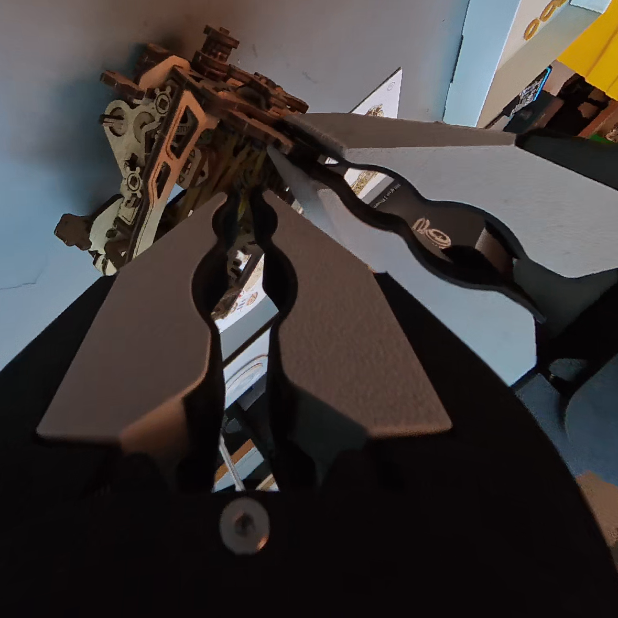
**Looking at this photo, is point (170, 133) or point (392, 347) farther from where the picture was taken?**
point (170, 133)

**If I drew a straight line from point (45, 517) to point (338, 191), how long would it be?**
103 mm

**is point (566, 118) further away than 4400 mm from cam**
no

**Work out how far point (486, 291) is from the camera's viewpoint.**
129 mm

